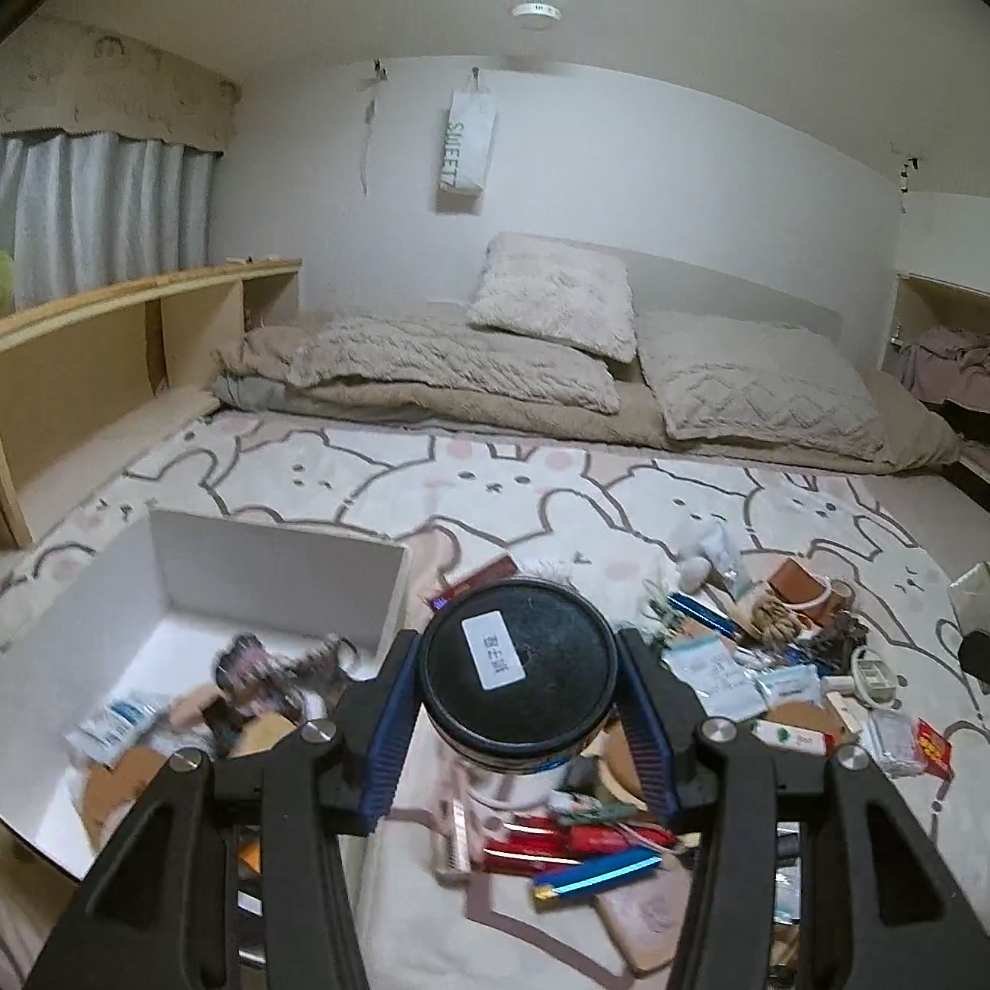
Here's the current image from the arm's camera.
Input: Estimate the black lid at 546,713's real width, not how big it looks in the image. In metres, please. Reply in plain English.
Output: The black lid at 546,713 is approximately 0.047m in width.
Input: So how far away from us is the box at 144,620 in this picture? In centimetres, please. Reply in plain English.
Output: Measured from the camera, the box at 144,620 is 33.3cm away.
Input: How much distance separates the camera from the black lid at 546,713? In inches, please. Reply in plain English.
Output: From the viewpoint of this photo, the black lid at 546,713 is 3.9in away.
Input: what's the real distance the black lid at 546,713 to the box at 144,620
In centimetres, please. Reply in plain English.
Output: The distance from the black lid at 546,713 to the box at 144,620 is 42.8cm.
